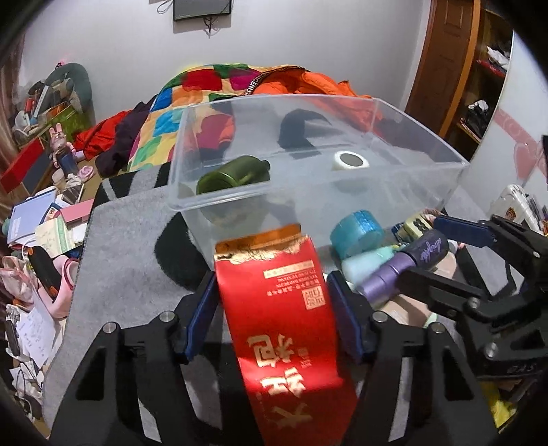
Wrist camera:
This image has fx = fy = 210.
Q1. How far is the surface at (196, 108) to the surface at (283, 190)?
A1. My estimate is 16.1 cm.

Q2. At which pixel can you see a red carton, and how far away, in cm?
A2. (281, 309), 9.6 cm

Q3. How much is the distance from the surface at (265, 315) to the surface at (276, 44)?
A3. Just about 180.7 cm.

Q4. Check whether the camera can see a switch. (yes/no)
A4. No.

